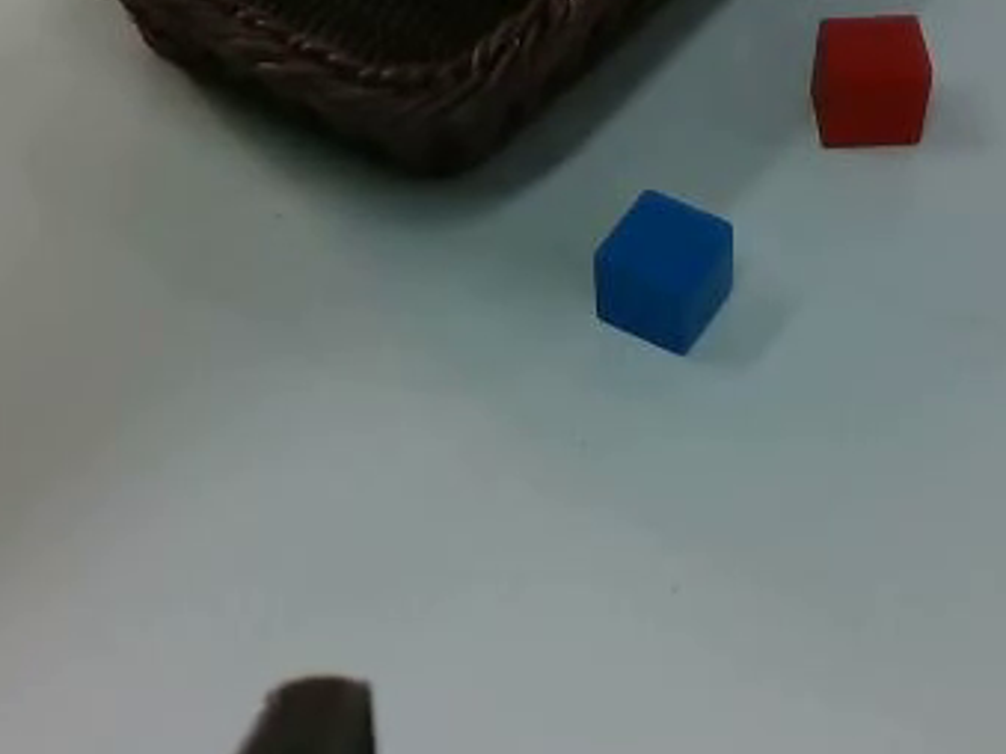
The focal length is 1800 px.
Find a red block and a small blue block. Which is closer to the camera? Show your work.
Red block: pixel (868, 84), depth ~ 53.6 cm
Small blue block: pixel (660, 274), depth ~ 48.5 cm
Compare the depths: 48.5 < 53.6
Closer to the camera: small blue block
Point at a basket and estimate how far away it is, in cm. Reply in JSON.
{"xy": [274, 51], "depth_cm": 50.0}
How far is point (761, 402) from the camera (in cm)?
48.8
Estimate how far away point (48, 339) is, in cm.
51.6
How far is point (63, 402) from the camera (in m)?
0.500
